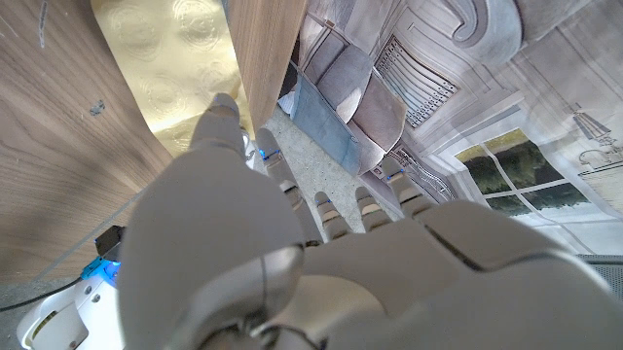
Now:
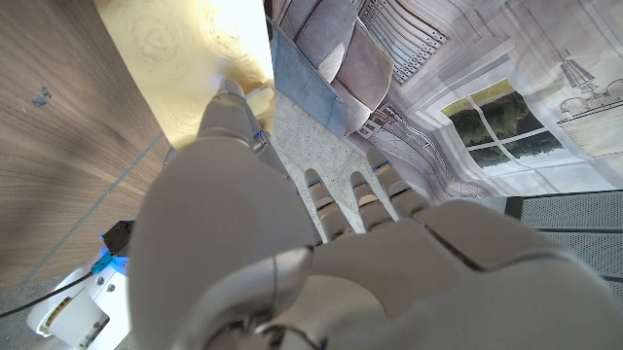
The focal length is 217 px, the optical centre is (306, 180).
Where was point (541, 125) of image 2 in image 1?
[561, 177]
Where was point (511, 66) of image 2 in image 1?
[523, 116]
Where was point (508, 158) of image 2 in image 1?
[529, 210]
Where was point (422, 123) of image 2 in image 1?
[437, 168]
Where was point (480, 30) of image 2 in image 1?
[489, 82]
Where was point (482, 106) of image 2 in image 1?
[496, 153]
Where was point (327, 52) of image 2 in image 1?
[345, 96]
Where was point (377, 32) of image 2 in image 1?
[391, 81]
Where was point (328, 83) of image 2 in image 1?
[344, 123]
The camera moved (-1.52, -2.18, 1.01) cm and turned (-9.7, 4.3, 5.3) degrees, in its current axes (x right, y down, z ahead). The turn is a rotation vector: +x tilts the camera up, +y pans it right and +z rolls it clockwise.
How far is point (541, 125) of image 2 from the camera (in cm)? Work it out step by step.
Same point in image 1: (561, 177)
Lens distortion: small
Corrected for the turn = (561, 177) rotated by (9.7, -4.3, -5.3) degrees = (528, 120)
Shift in x = 528 - 541 = -13 px
Pixels from centre = 528 - 306 = 222 px
Depth = (focal length * move right - pixels from centre * move ahead) / shift = (217 * (-1.52) - 222 * 1.01) / (-13) = (-329.84 - 224.22) / (-13) = -554.06 / (-13) = 42.6 cm
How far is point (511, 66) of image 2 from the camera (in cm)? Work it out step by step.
Same point in image 1: (523, 116)
Lens distortion: small, but non-square pixels can throw off triangulation
Depth by eye ≈ 39.3 cm
